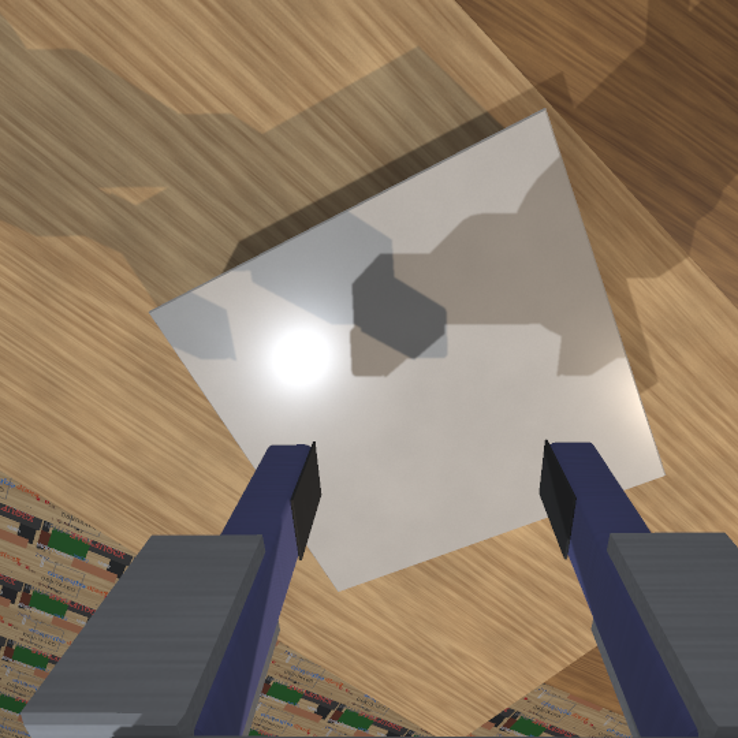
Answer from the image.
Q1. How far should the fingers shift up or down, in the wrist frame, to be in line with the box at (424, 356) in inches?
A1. Up 0.6 inches

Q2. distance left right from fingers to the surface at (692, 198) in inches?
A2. Right 5.2 inches

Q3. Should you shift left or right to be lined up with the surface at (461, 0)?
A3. Right

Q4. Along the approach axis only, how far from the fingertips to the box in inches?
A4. 2.2 inches

